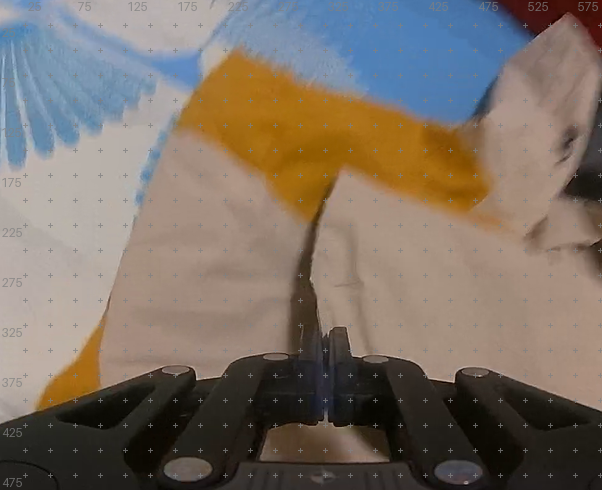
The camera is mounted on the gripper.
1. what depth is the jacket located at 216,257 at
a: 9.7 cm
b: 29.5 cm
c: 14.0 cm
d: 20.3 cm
d: 20.3 cm
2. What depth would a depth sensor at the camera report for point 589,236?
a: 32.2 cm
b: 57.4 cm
a: 32.2 cm
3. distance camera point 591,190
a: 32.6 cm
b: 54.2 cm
a: 32.6 cm
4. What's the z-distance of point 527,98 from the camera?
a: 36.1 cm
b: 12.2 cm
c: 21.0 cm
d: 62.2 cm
a: 36.1 cm
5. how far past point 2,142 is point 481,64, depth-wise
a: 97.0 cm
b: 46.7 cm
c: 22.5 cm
c: 22.5 cm
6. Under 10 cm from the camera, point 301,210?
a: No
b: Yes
a: No
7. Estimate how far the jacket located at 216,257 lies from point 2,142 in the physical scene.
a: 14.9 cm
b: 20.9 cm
a: 14.9 cm
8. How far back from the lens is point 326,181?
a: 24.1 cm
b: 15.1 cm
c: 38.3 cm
a: 24.1 cm
